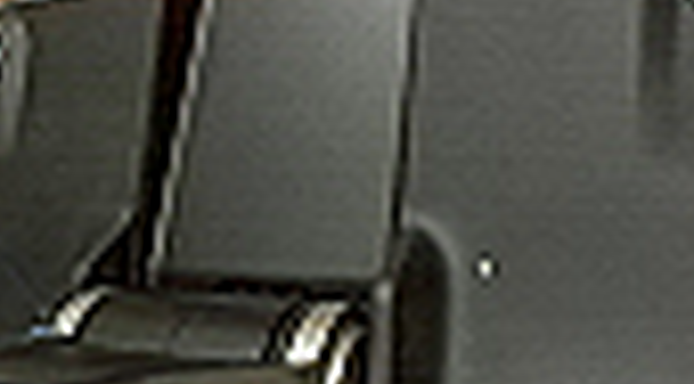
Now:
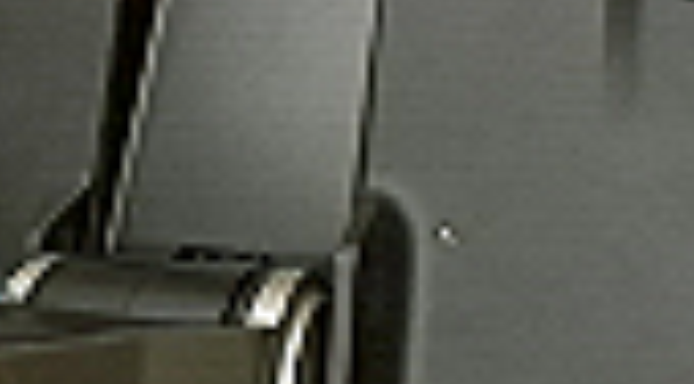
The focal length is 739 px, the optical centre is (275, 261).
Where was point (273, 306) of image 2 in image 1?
[314, 339]
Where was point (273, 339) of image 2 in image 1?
[314, 375]
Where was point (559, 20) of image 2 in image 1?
[594, 54]
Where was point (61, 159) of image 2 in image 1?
[103, 196]
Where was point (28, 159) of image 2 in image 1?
[73, 194]
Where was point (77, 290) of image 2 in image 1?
[124, 326]
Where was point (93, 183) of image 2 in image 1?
[134, 218]
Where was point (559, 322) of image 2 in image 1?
[599, 356]
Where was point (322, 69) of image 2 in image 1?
[358, 103]
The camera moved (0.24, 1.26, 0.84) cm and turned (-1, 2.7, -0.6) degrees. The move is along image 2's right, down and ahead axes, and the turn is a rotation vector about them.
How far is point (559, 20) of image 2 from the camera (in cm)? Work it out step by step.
Same point in image 1: (594, 54)
Lens distortion: small
Without the rotation = (594, 54) rotated by (1, -2.7, 0.6) degrees = (557, 47)
Parallax in y = 47 - 20 = 27 px
Pixels from centre = 47 - 261 = -214 px
Depth = (focal length · move down - pixels from centre · move ahead) / parallax = (739 · 1.26 - (-214) · 0.84) / 27 = (931.14 - (-179.76)) / 27 = 1110.9 / 27 = 41.1 cm
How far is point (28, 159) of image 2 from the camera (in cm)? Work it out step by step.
Same point in image 1: (73, 194)
Lens distortion: small
Without the rotation = (73, 194) rotated by (1, -2.7, 0.6) degrees = (35, 178)
Parallax in y = 178 - 159 = 19 px
Pixels from centre = 178 - 261 = -83 px
Depth = (focal length · move down - pixels from centre · move ahead) / parallax = (739 · 1.26 - (-83) · 0.84) / 19 = (931.14 - (-69.72)) / 19 = 1000.86 / 19 = 52.7 cm
